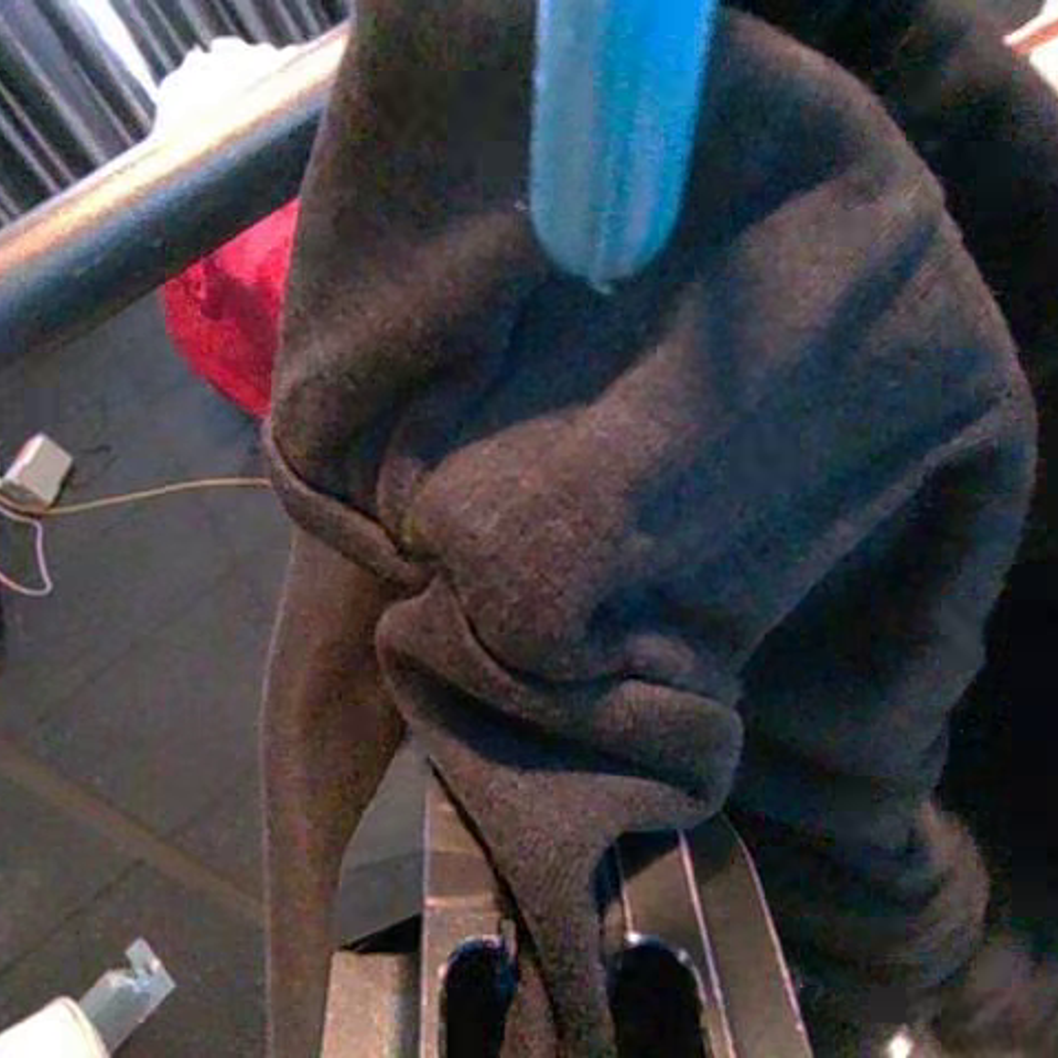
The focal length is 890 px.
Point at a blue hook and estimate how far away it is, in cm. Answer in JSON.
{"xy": [620, 109], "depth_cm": 6.0}
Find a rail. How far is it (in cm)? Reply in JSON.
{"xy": [27, 276], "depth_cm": 14.7}
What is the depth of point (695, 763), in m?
0.07
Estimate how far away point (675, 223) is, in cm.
6.7
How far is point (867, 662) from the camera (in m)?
0.08
